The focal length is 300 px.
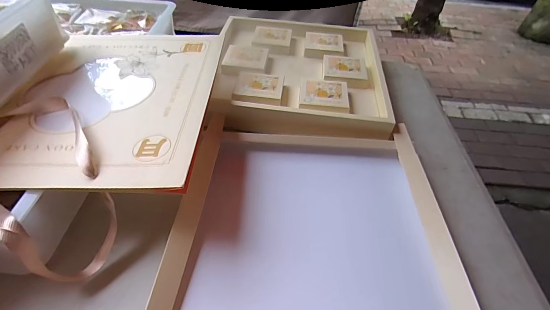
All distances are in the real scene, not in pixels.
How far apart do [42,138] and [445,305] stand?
50.9 cm

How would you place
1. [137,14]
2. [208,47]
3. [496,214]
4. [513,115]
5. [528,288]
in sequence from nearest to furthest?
1. [528,288]
2. [496,214]
3. [208,47]
4. [137,14]
5. [513,115]

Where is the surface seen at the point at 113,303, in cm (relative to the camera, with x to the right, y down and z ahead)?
(-18.2, 16.7, 34.1)

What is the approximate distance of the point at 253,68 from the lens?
604 millimetres

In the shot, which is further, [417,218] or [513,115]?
[513,115]

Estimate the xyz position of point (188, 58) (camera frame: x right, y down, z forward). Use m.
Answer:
(-0.145, -0.162, 0.509)

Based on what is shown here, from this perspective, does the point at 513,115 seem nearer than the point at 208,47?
No

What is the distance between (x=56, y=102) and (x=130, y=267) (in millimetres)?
244

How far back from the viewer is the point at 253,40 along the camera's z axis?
682 mm

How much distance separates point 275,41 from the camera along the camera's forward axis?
2.235ft

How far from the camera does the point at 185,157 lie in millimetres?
342

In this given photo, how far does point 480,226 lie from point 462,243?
43mm

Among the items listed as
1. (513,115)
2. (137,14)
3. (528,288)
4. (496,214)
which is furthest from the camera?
(513,115)

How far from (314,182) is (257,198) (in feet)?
0.31

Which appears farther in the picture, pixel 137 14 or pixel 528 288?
pixel 137 14

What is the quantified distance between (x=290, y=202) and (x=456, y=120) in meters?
1.94

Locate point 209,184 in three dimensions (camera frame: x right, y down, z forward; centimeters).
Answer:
(-9.3, 4.3, 43.4)

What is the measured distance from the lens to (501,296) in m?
0.36

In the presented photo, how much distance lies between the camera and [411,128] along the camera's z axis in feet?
1.91

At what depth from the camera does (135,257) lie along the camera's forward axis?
14.79 inches

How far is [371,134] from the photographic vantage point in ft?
1.68

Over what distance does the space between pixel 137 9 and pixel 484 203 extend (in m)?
0.80

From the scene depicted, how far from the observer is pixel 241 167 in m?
0.47
